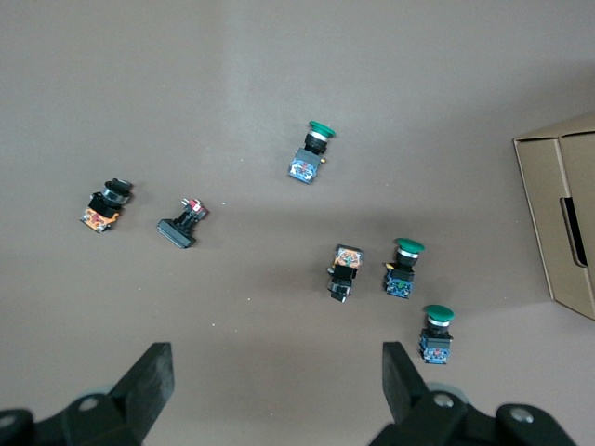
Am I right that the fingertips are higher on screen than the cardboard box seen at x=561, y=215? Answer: no
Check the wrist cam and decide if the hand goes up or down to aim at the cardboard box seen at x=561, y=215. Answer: up
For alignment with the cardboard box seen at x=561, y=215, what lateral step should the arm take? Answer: 33.6 centimetres to the right
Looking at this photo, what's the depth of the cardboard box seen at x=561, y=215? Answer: around 43.9 centimetres
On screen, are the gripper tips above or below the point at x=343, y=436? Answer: above
